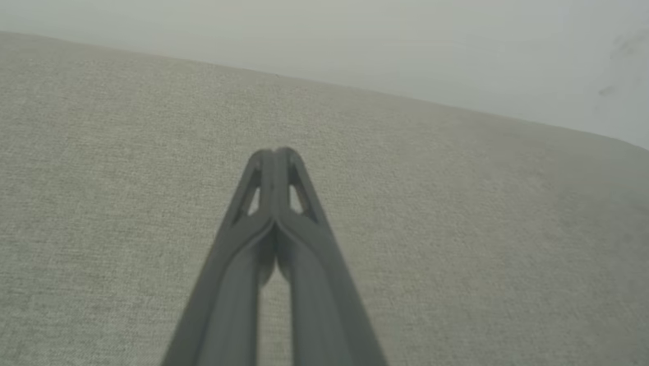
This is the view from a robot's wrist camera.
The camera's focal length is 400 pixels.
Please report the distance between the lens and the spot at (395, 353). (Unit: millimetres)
227 mm
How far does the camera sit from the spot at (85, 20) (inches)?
21.9 in
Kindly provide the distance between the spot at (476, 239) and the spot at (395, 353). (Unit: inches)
4.8 in
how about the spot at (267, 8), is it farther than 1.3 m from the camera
no
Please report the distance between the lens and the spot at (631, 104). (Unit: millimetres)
858 mm
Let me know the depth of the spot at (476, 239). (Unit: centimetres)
31.1 cm
